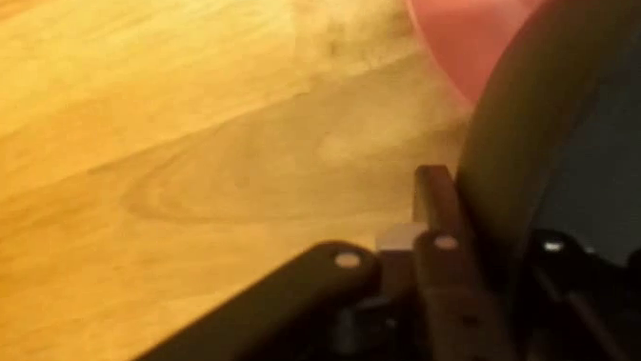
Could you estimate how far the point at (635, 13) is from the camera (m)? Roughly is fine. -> Approximately 0.11 metres.
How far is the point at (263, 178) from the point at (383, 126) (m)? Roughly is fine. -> Approximately 0.06 metres.
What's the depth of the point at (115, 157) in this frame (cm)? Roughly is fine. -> Approximately 33 centimetres.
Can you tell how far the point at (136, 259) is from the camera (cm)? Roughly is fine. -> Approximately 35 centimetres.
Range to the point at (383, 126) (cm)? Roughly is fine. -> Approximately 31 centimetres.
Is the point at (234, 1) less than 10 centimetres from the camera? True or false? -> False.
